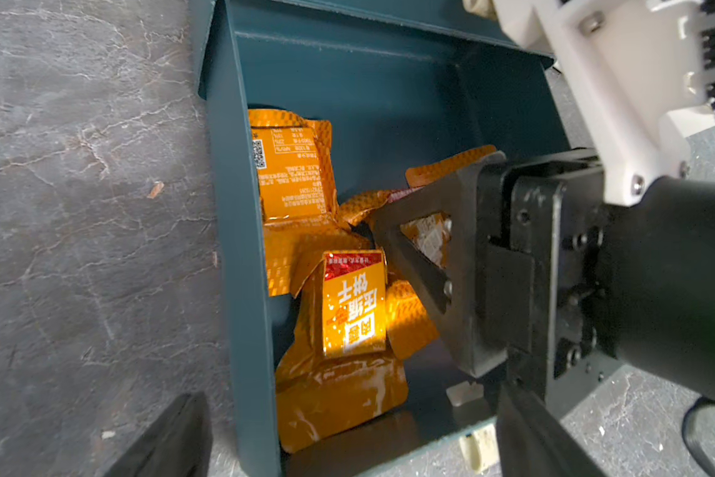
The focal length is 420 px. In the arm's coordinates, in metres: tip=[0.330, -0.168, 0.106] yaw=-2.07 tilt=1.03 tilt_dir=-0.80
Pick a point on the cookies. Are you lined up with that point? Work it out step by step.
Cookies: at (351, 313)
Going straight down, the gripper lands at: (247, 421)
Gap right in the image ≈ 0.035 m
Gap up in the image ≈ 0.038 m
Image right, in the arm's axes = (cos(yaw), sin(yaw)) = (cos(-2.07), sin(-2.07)) = (-0.479, -0.878)
Image up, in the arm's axes = (-sin(yaw), cos(yaw)) = (0.878, -0.479)
Move = gap right · image right + gap up · image up = 0.035 · (-0.479, -0.878) + 0.038 · (0.878, -0.479) = (0.017, -0.049) m
New position = tip + move = (0.330, -0.168) + (0.017, -0.049) = (0.347, -0.217) m
Length of the move = √(0.017² + (-0.049)²) = 0.052 m
Lined up (within 0.02 m)? 0.052 ≥ 0.02, so no
